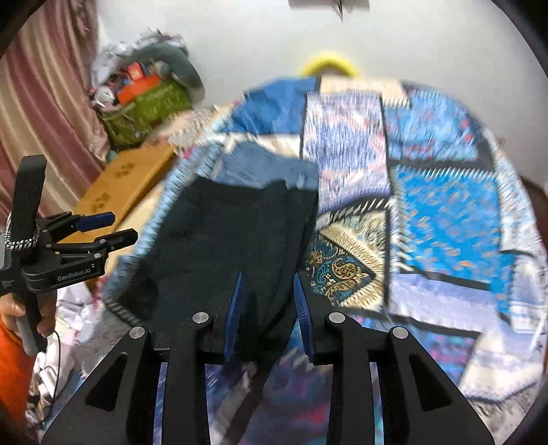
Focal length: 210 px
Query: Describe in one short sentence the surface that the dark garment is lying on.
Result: It is lying on a blue and white patchwork-patterned cover.
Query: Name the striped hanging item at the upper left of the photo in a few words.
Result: a curtain
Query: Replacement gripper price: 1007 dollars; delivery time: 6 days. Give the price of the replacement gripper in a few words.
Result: 1007 dollars
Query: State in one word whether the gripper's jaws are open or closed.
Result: Open
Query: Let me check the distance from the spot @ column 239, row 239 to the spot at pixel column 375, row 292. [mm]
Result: 144
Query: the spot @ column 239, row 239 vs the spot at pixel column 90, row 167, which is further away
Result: spot at pixel column 90, row 167
